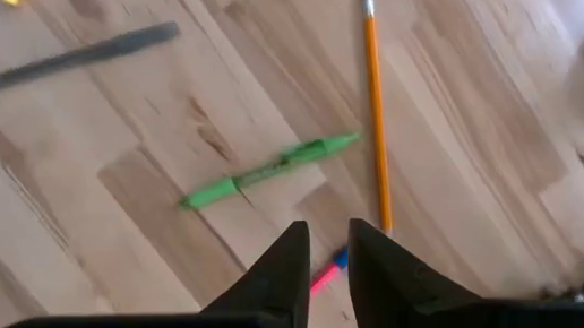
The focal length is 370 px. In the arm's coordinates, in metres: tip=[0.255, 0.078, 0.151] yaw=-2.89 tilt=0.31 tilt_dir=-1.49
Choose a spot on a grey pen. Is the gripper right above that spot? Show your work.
Grey pen: pixel (67, 60)
Spot straight below the gripper: (293, 184)
Offset right in the picture ≈ -0.157 m
Offset up in the picture ≈ 0.087 m
Picture right, in the arm's axes = (cos(yaw), sin(yaw)) = (cos(-2.89), sin(-2.89)) = (-0.969, -0.249)
Picture up, in the arm's axes = (-sin(yaw), cos(yaw)) = (0.249, -0.969)
Move = offset right · picture right + offset up · picture up = -0.157 · (-0.969, -0.249) + 0.087 · (0.249, -0.969) = (0.174, -0.045) m
New position = tip + move = (0.255, 0.078) + (0.174, -0.045) = (0.429, 0.033) m
Distance to move = √(0.174² + (-0.045)²) = 0.180 m
Lined up (within 0.02 m)? 0.180 ≥ 0.02, so no
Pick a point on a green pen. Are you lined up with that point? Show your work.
Green pen: pixel (267, 172)
Spot straight below the gripper: (293, 184)
Offset right in the picture ≈ -0.019 m
Offset up in the picture ≈ 0.009 m
Picture right, in the arm's axes = (cos(yaw), sin(yaw)) = (cos(-2.89), sin(-2.89)) = (-0.969, -0.249)
Picture up, in the arm's axes = (-sin(yaw), cos(yaw)) = (0.249, -0.969)
Move = offset right · picture right + offset up · picture up = -0.019 · (-0.969, -0.249) + 0.009 · (0.249, -0.969) = (0.021, -0.004) m
New position = tip + move = (0.255, 0.078) + (0.021, -0.004) = (0.276, 0.074) m
Distance to move = √(0.021² + (-0.004)²) = 0.021 m
Lined up (within 0.02 m)? 0.021 ≥ 0.02, so no
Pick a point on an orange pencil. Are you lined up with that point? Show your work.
Orange pencil: pixel (376, 109)
Spot straight below the gripper: (293, 184)
Offset right in the picture ≈ 0.062 m
Offset up in the picture ≈ 0.056 m
Picture right, in the arm's axes = (cos(yaw), sin(yaw)) = (cos(-2.89), sin(-2.89)) = (-0.969, -0.249)
Picture up, in the arm's axes = (-sin(yaw), cos(yaw)) = (0.249, -0.969)
Move = offset right · picture right + offset up · picture up = 0.062 · (-0.969, -0.249) + 0.056 · (0.249, -0.969) = (-0.046, -0.070) m
New position = tip + move = (0.255, 0.078) + (-0.046, -0.070) = (0.209, 0.008) m
Distance to move = √((-0.046)² + (-0.070)²) = 0.084 m
Lined up (within 0.02 m)? 0.084 ≥ 0.02, so no
